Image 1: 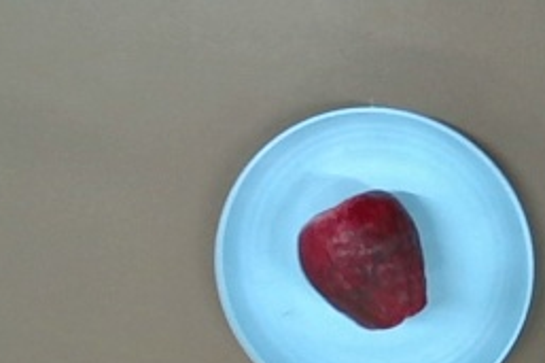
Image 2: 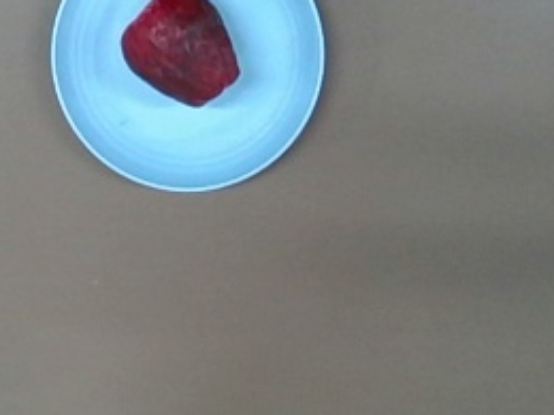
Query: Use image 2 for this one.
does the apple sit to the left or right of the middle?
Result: Left.
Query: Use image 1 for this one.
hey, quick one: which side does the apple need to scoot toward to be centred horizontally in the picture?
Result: Left.
